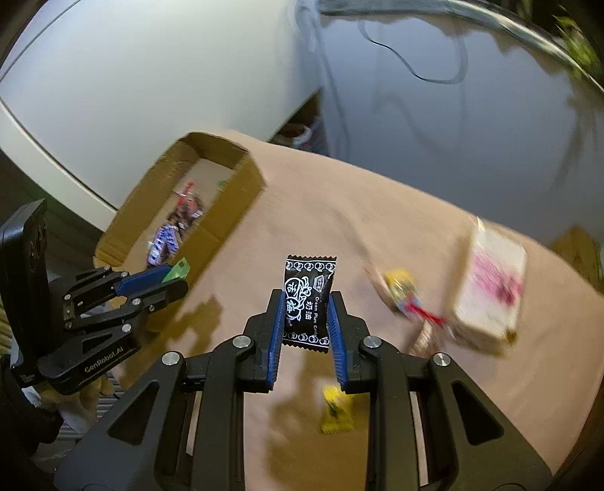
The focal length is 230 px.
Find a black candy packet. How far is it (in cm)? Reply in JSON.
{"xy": [308, 298], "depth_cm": 11.1}
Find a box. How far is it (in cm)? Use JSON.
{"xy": [242, 204], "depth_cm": 27.2}
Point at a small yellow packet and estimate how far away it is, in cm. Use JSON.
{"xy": [336, 414], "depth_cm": 16.3}
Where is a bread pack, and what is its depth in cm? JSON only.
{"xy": [491, 291], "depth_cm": 14.7}
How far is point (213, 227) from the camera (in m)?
0.245
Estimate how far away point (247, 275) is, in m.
0.249
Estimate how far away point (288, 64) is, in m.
0.451
